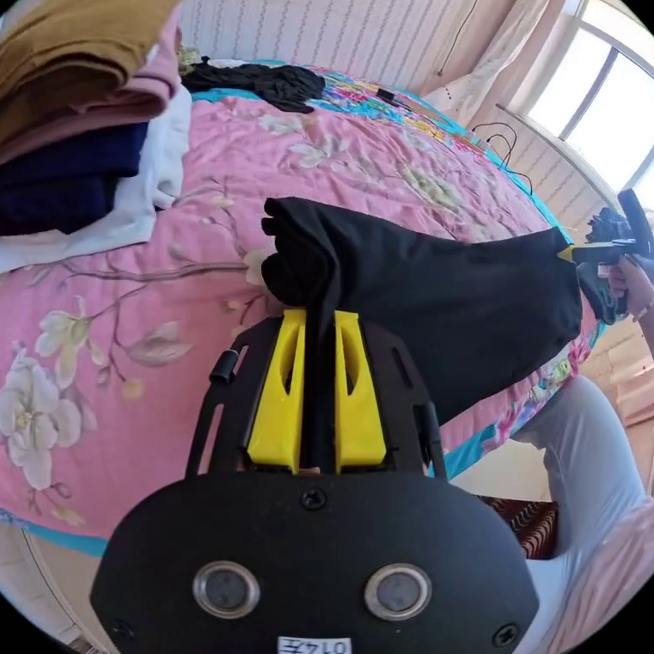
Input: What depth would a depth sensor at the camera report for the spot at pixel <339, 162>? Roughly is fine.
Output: 41 centimetres from the camera.
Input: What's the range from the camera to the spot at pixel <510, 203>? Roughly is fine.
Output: 63 centimetres.
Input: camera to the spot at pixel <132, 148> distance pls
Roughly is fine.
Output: 15 centimetres.
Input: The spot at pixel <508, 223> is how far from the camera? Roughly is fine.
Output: Roughly 52 centimetres.
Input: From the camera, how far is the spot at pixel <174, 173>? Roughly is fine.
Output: Estimated at 24 centimetres.
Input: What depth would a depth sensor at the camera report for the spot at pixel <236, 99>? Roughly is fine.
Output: Depth: 44 centimetres.
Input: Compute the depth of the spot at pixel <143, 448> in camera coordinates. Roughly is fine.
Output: I'd say 15 centimetres.
